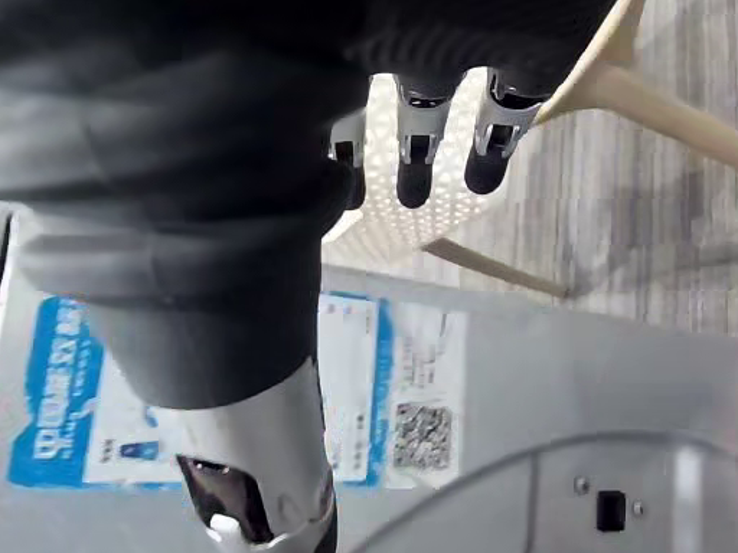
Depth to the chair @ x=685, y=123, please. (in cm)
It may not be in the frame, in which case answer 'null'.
Roughly 34.9 cm

